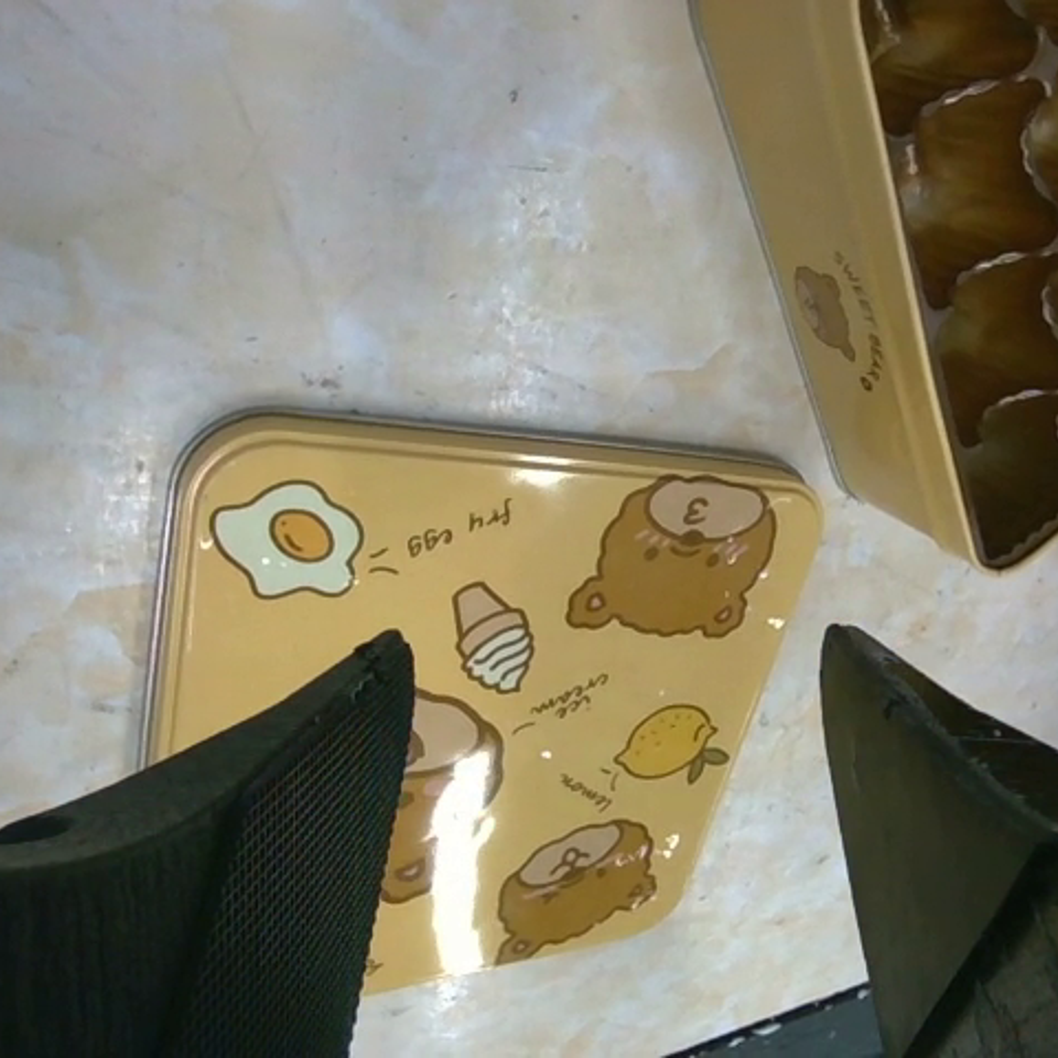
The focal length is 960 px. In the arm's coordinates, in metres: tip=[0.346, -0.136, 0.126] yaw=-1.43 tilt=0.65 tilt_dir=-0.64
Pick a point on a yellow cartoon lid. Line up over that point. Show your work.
Yellow cartoon lid: at (578, 571)
Spot straight below the gripper: (429, 462)
Error right in the picture ≈ 0.040 m
Error up in the picture ≈ -0.039 m
Picture right, in the arm's axes = (cos(yaw), sin(yaw)) = (cos(-1.43), sin(-1.43)) = (0.140, -0.990)
Picture up, in the arm's axes = (-sin(yaw), cos(yaw)) = (0.990, 0.140)
Move = error right * picture right + error up * picture up = 0.040 * (0.140, -0.990) + (-0.039) * (0.990, 0.140) = (-0.033, -0.045) m
Target = tip + move = (0.346, -0.136) + (-0.033, -0.045) = (0.313, -0.181) m
Length of the move = sqrt((-0.033)^2 + (-0.045)^2) = 0.056 m
Lined up before the move (within 0.02 m)? 0.056 >= 0.02, so no
